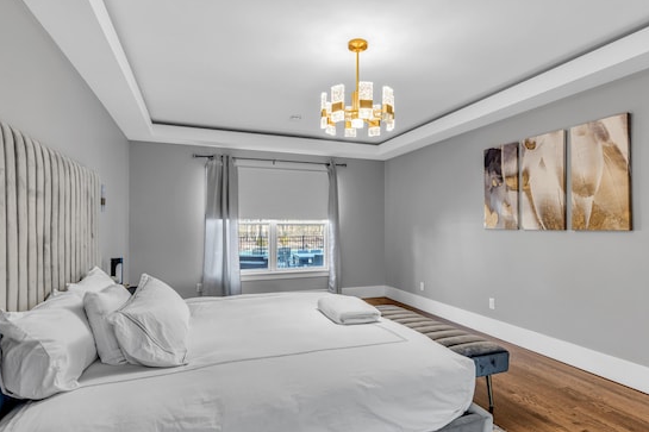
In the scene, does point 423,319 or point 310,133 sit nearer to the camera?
point 423,319

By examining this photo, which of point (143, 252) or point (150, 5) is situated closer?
point (150, 5)

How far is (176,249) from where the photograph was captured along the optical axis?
532 cm

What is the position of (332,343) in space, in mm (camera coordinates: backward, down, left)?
(-2063, 742, -48)

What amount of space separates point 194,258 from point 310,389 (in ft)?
14.0

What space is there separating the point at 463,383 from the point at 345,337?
0.70m

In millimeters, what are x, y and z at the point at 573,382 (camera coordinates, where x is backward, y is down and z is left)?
(-2971, 1411, -2103)

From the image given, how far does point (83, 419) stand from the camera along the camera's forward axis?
131 cm

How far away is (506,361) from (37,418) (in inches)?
99.8

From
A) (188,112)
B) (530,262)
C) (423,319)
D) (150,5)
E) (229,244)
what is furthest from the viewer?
(229,244)

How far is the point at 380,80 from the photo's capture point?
3511mm

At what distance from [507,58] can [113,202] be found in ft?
13.9

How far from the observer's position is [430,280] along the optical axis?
5319mm

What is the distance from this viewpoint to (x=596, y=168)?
315 centimetres

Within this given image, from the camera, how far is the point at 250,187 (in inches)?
223

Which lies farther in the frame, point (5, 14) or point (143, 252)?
point (143, 252)

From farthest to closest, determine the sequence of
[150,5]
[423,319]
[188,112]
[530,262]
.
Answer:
[188,112], [530,262], [423,319], [150,5]

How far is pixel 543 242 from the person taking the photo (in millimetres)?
3669

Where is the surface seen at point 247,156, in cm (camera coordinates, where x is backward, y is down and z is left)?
(-567, -92, 121)

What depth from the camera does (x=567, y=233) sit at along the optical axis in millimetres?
3436

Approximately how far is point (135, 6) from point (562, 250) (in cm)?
406

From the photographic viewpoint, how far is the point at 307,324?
2.49 meters

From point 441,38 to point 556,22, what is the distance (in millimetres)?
754
